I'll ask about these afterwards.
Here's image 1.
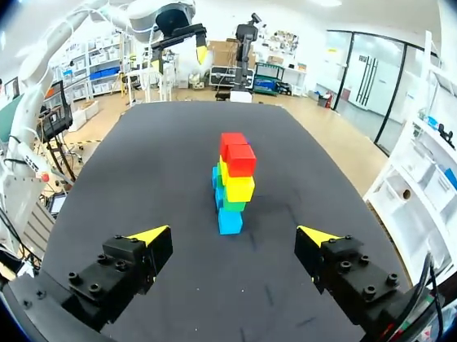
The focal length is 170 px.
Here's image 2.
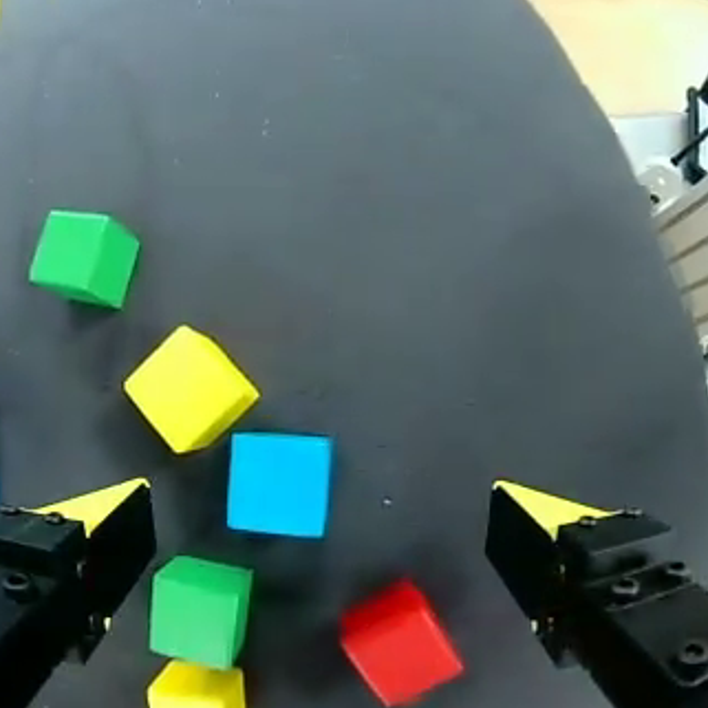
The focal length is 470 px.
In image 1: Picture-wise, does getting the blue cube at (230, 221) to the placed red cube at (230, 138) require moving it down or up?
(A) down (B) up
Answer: B
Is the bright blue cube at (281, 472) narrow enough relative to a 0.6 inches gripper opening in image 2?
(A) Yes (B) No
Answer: B
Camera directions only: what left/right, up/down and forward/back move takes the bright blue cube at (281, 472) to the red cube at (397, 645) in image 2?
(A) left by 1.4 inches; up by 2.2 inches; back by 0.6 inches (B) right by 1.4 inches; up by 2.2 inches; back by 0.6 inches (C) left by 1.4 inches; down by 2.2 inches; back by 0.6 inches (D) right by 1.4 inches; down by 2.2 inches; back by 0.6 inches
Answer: D
